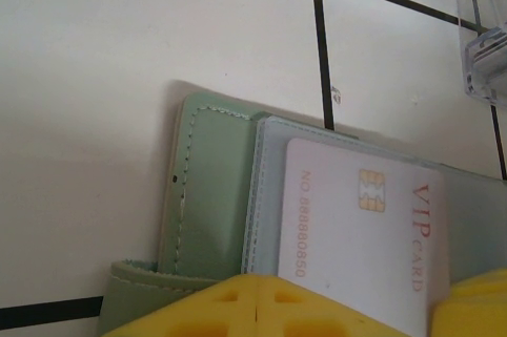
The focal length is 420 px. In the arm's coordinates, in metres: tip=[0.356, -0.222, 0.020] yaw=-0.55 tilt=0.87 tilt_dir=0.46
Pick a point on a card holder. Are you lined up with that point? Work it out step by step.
Card holder: at (210, 195)
Spot straight below the gripper: (229, 291)
Error right in the image ≈ -0.010 m
Error up in the image ≈ 0.023 m
Image right, in the arm's axes = (cos(yaw), sin(yaw)) = (cos(-0.55), sin(-0.55)) = (0.853, -0.523)
Image up, in the arm's axes = (-sin(yaw), cos(yaw)) = (0.523, 0.853)
Move = error right × image right + error up × image up = -0.010 × (0.853, -0.523) + 0.023 × (0.523, 0.853) = (0.003, 0.025) m
Target = tip + move = (0.356, -0.222) + (0.003, 0.025) = (0.359, -0.197) m
Length of the move = √(0.003² + 0.025²) = 0.025 m
Lined up (within 0.02 m)? 0.025 ≥ 0.02, so no
